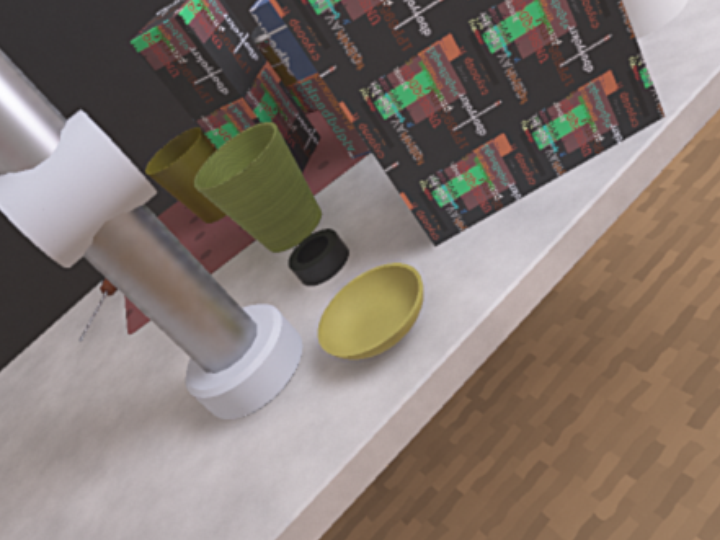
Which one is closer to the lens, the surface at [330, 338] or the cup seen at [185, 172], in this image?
surface at [330, 338]
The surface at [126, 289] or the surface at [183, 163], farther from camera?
surface at [183, 163]
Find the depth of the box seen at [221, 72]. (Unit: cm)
70.3
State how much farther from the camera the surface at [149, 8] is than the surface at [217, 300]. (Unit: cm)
60.9
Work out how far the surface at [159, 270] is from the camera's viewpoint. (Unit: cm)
46.9
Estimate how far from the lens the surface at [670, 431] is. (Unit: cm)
118.2
